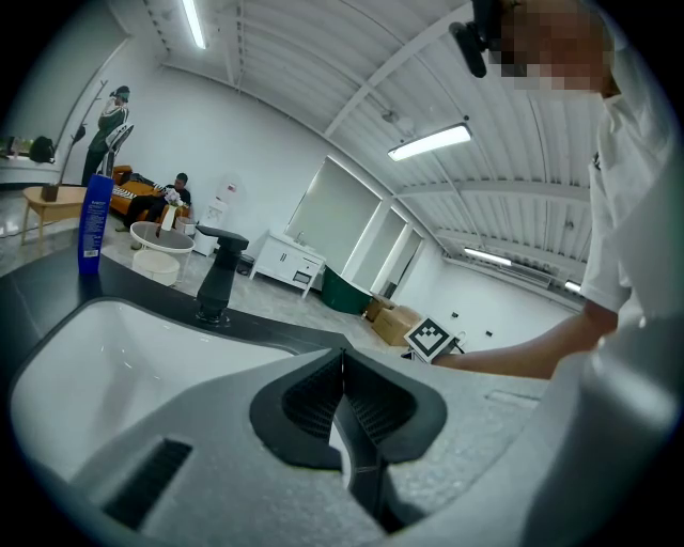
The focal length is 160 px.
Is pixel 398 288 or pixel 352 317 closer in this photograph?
pixel 352 317

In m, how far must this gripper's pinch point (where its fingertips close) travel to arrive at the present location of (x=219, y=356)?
0.298

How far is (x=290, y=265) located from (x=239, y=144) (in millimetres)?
2213

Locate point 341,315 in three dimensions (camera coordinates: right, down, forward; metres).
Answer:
(-0.021, 0.853, 2.893)

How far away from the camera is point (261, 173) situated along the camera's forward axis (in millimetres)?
2300

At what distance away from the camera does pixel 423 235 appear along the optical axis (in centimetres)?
425.2

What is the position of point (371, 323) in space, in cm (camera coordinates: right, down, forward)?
(61.4, 115.1, 331.0)

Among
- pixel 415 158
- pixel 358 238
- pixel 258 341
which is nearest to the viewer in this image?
pixel 258 341

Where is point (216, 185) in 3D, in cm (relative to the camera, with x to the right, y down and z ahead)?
(-203.2, -135.8, 203.1)

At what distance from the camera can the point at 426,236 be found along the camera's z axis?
13.978 feet

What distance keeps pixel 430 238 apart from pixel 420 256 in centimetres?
62.5

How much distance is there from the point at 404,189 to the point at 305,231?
7.391ft

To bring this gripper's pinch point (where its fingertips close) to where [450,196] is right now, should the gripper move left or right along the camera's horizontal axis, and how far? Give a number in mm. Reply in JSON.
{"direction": "right", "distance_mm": 1997}

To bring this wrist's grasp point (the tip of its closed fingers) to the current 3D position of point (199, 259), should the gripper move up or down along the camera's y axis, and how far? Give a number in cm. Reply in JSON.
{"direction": "up", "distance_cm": 20.1}

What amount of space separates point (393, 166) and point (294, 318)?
3069 millimetres

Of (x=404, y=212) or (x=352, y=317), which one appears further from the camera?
(x=404, y=212)

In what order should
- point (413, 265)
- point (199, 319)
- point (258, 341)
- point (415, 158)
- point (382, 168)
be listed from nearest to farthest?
1. point (199, 319)
2. point (258, 341)
3. point (415, 158)
4. point (382, 168)
5. point (413, 265)

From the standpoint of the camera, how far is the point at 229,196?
2.030m

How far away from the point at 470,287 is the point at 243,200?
5811mm

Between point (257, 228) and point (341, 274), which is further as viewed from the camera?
point (341, 274)

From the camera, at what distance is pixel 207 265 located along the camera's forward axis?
6.119 feet

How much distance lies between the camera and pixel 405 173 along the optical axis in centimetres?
266.1

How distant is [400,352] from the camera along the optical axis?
2.549 metres

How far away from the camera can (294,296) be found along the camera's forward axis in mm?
2622

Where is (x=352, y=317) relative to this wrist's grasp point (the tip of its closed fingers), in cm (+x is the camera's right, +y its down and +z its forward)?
(17.9, 89.9, 296.7)

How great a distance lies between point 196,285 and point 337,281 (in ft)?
6.792

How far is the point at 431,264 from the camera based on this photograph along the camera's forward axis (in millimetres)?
4515
